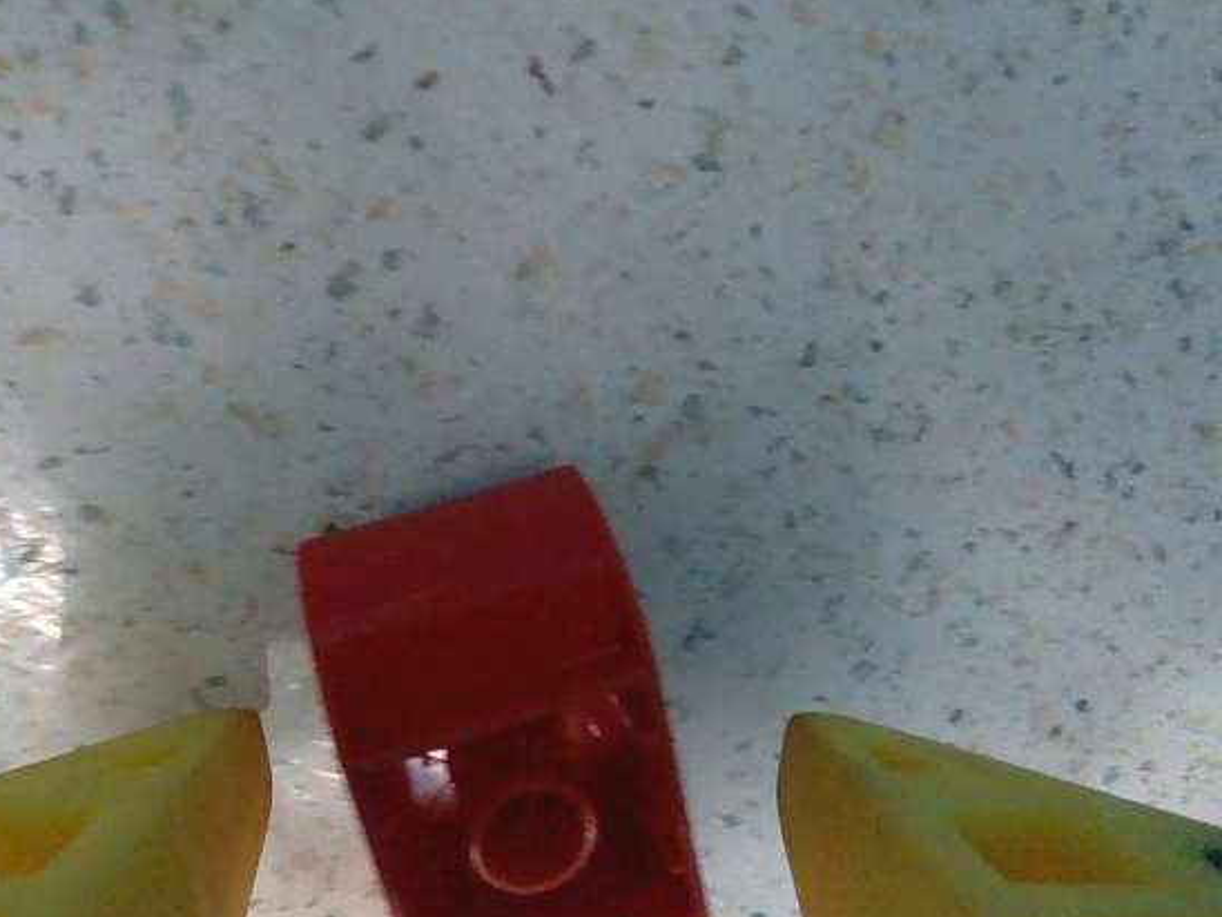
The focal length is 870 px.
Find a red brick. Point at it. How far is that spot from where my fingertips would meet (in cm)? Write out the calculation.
Where the fingertips would meet: at (520, 759), depth: about 9.3 cm
Red brick: at (498, 710), depth: about 8.5 cm
Forward = object depth - fingertip depth = 8.5 - 9.3 = -0.8 cm
Right of the fingertips: about -0.2 cm
Down from the fingertips: about -0.8 cm
Straight-line distance = sqrt(forward^2 + right^2 + down^2) = sqrt((-0.8)^2 + (-0.2)^2 + (-0.8)^2) = 1.1 cm
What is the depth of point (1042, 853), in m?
0.070
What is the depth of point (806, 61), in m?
0.096
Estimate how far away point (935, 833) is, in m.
0.065
